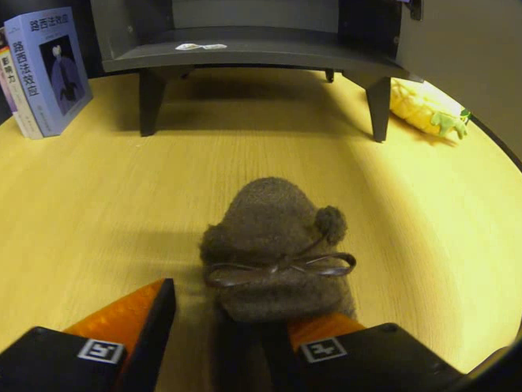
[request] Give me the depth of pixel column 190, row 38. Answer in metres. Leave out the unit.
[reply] 0.307
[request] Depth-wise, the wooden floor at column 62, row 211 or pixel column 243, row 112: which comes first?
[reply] wooden floor at column 62, row 211
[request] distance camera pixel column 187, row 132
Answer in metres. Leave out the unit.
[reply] 0.353
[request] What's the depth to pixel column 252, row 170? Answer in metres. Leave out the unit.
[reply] 0.298
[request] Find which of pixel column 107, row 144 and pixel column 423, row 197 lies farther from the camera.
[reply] pixel column 107, row 144
